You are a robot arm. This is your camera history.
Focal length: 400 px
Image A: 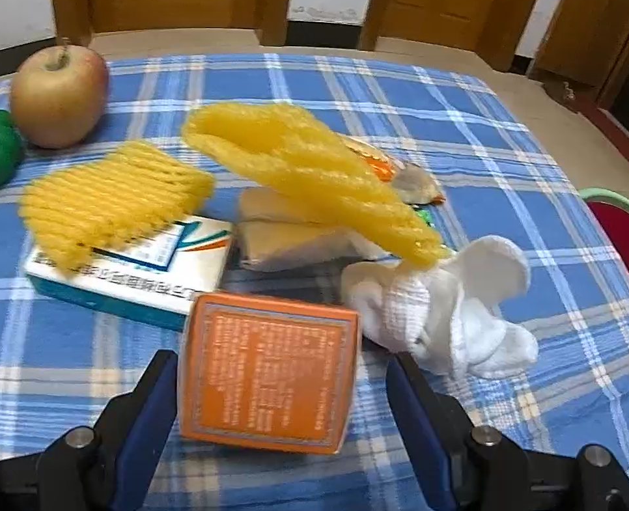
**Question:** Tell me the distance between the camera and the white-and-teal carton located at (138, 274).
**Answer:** Maybe 0.152 metres.

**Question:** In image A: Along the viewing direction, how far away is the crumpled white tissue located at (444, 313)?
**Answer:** Approximately 0.127 metres.

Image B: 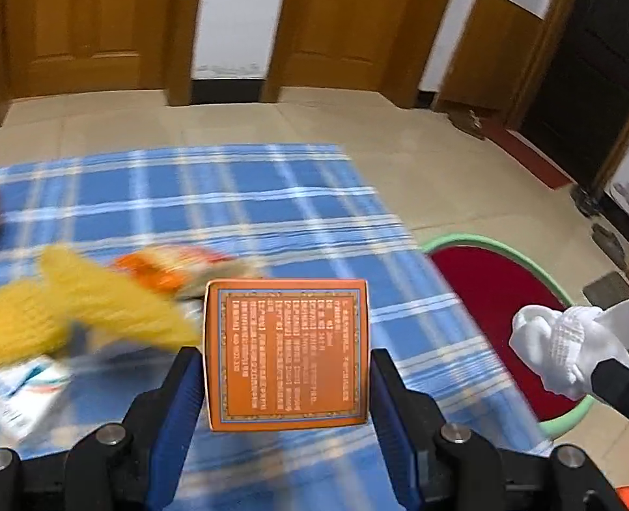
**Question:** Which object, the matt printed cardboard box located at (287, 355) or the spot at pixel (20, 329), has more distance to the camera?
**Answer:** The spot at pixel (20, 329) is the farther one.

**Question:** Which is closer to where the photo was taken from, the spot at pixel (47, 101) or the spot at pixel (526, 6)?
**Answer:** The closer one is the spot at pixel (47, 101).

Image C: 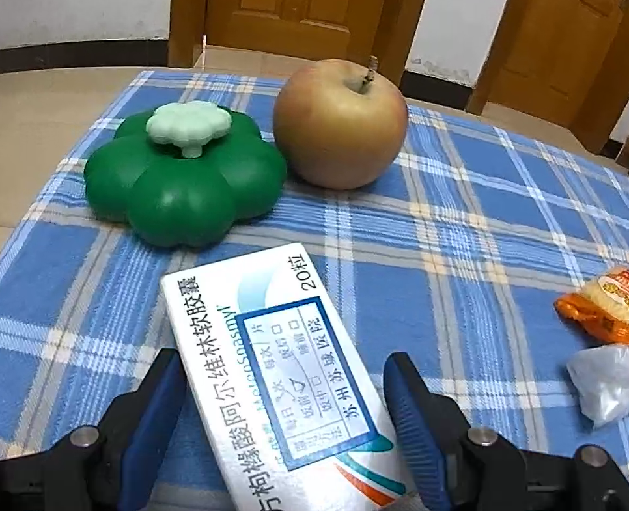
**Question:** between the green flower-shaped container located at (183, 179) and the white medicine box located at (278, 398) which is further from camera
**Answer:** The green flower-shaped container is further away.

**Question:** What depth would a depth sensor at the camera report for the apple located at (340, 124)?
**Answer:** About 0.173 metres.

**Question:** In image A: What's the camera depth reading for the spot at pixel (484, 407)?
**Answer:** Roughly 0.161 metres from the viewpoint.

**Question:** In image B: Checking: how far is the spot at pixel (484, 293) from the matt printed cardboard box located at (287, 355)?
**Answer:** approx 0.433 metres

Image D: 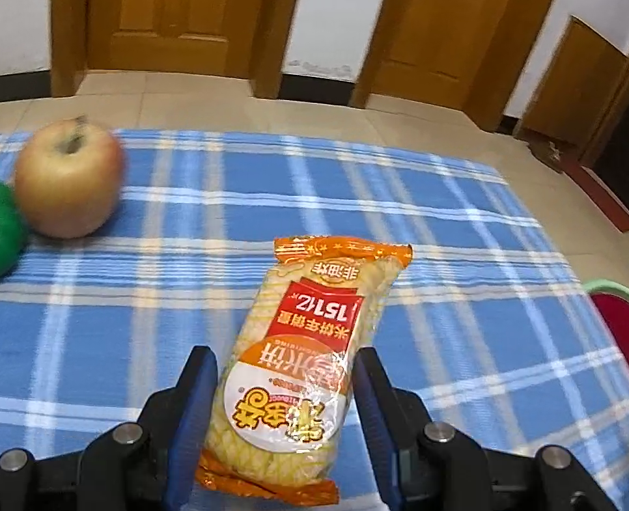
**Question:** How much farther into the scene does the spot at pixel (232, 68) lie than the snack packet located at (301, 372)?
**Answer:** Estimated 1.592 metres.

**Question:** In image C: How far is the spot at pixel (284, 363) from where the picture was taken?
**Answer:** It's 0.110 metres away.

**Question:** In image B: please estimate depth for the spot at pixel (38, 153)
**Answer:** 1.194 metres, roughly.

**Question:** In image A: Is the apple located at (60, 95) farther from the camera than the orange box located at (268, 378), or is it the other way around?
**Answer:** The apple is deeper.

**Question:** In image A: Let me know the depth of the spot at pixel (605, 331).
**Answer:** Somewhere near 0.203 metres.

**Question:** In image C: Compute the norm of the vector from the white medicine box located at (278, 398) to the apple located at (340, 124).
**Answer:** Best guess: 0.121 metres.

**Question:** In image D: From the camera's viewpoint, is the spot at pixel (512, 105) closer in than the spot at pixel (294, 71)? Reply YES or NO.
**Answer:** NO

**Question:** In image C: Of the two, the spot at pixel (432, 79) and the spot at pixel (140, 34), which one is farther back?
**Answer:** The spot at pixel (432, 79) is farther.

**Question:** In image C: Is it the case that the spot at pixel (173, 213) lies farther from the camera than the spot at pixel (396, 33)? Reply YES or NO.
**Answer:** NO

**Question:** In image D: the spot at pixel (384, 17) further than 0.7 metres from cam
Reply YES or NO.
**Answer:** YES

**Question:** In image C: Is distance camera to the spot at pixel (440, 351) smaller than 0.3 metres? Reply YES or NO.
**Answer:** YES

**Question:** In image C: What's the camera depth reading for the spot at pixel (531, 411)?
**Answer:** I'd say 0.142 metres.

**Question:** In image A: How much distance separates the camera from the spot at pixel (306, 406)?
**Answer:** I'd say 0.108 metres.

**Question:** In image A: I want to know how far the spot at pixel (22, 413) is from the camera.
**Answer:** 0.121 metres from the camera.

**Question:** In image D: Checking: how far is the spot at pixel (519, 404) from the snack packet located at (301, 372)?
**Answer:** About 0.164 metres, straight-line.

